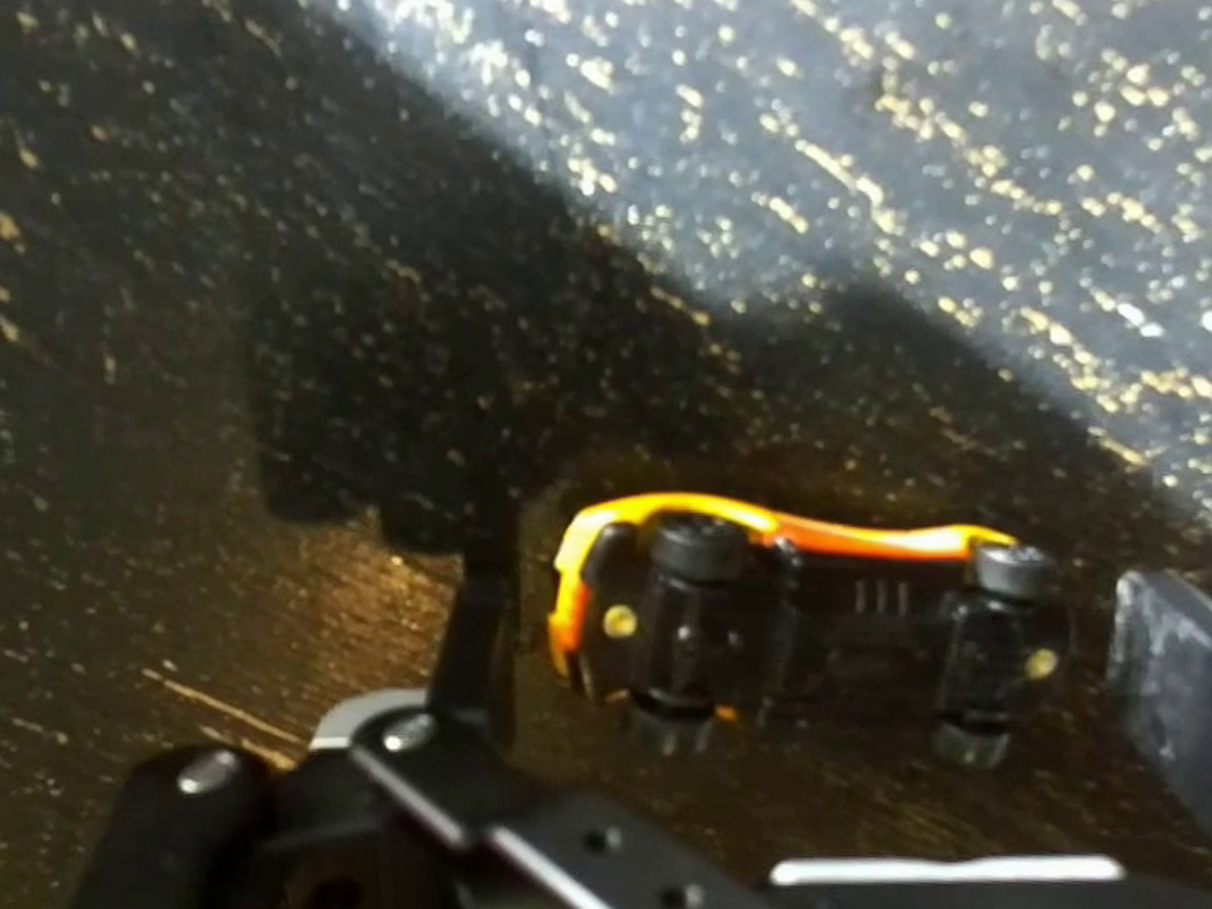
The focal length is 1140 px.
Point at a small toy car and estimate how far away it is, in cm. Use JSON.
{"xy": [745, 612], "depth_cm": 14.8}
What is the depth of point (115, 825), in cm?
10.1
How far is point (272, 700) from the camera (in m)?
0.17
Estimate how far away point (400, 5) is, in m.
0.13
